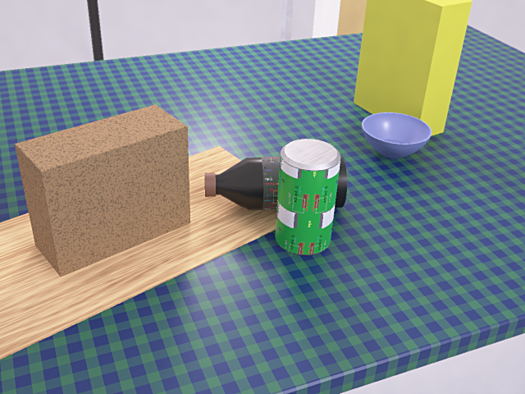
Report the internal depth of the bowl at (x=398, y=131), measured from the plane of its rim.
About 1.3 inches
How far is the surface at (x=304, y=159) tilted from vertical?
About 89 deg
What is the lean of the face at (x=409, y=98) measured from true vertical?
About 0 deg
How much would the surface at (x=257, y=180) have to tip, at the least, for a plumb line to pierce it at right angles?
About 52 deg
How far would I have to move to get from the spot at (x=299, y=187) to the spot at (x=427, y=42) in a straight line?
About 14.6 inches
